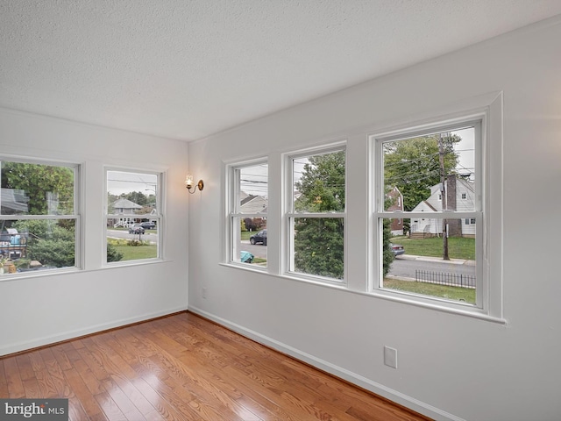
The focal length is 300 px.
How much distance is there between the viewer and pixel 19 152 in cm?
320

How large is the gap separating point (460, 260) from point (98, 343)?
372 cm

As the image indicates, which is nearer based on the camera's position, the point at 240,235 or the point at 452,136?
the point at 452,136

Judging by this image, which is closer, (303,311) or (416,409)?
(416,409)

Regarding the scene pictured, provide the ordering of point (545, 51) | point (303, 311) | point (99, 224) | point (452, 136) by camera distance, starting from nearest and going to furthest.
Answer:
point (545, 51) < point (452, 136) < point (303, 311) < point (99, 224)

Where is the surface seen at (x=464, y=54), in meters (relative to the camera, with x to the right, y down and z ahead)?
(1.24, -1.05, 2.05)

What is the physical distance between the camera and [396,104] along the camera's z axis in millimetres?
2381

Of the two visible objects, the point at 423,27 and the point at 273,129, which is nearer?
the point at 423,27

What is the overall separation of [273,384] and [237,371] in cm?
39

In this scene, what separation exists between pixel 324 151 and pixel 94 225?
290 centimetres

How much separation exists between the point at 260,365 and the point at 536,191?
8.51 feet

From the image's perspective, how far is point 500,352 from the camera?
190 cm

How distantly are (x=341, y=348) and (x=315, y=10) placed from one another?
2546mm

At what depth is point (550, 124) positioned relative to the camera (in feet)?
5.77

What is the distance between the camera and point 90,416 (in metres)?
2.18

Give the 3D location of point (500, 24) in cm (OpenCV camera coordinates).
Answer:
(129, -109, 179)

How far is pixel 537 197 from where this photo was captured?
1785 mm

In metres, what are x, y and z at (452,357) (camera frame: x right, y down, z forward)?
(1.17, 1.00, 2.08)

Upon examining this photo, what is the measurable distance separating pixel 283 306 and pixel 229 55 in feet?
7.80

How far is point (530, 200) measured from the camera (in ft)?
5.93

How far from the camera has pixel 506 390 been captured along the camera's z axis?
73.9 inches

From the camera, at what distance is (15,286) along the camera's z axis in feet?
10.5

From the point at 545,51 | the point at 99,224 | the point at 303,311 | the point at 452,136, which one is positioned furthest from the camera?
the point at 99,224
